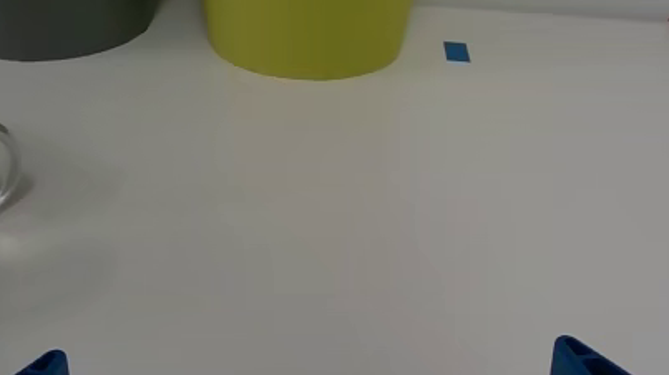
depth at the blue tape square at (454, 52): 20.7 inches
